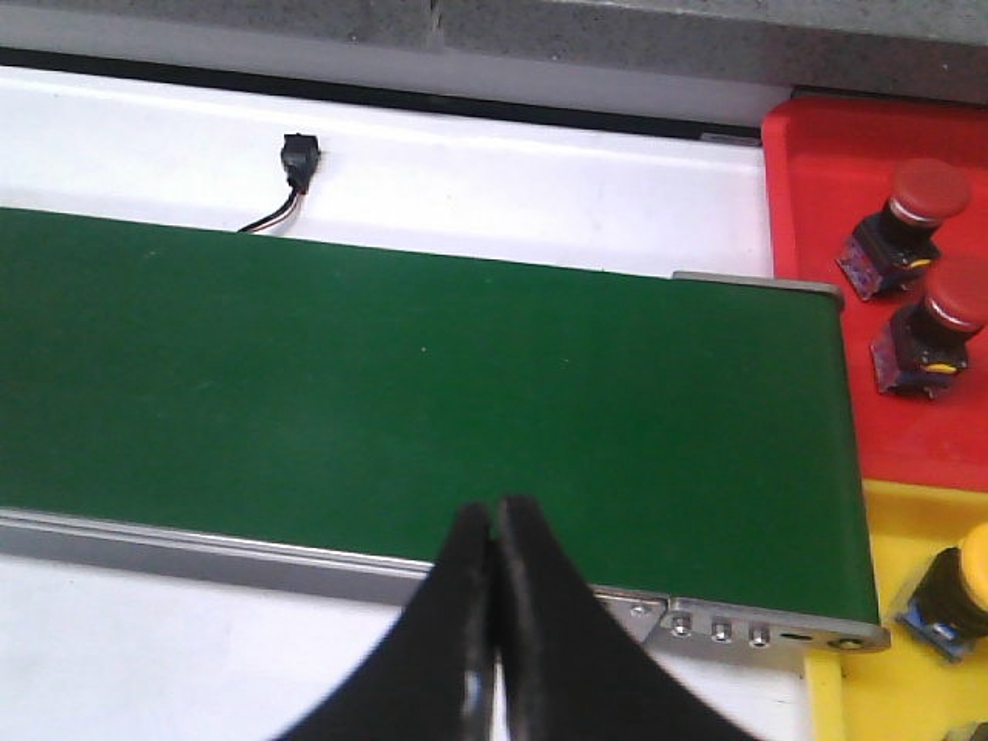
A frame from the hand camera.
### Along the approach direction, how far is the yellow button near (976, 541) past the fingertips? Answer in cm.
14.7

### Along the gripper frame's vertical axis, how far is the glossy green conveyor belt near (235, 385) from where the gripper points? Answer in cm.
down: 5.7

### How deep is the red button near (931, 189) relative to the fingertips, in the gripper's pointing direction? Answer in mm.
281

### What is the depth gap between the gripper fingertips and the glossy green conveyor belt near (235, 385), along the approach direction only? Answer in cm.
20.2

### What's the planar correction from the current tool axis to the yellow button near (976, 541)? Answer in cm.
right: 17.8; down: 9.6

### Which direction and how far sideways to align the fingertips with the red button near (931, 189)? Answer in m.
right: 0.210

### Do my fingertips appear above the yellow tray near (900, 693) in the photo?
Yes

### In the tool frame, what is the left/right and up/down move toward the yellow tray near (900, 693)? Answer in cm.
right: 17.0; down: 17.8

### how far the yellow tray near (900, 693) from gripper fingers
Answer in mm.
292

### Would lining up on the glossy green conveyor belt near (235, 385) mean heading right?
No

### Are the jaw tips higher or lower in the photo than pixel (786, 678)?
Higher

